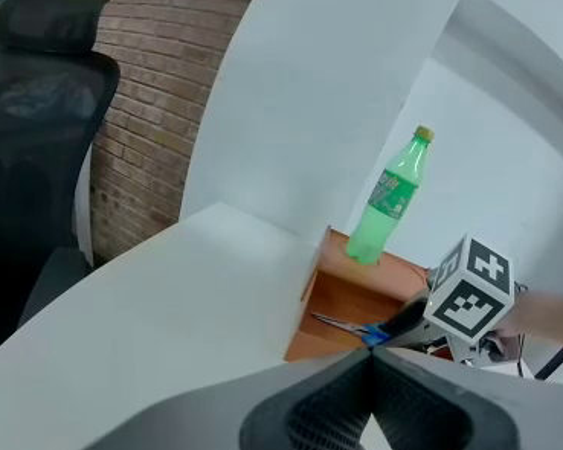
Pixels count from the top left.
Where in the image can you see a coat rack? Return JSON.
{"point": null}

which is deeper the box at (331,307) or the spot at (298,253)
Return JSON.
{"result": "spot at (298,253)"}

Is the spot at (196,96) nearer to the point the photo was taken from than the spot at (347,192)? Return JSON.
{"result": false}

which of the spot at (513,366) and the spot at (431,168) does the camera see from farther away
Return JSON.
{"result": "spot at (431,168)"}

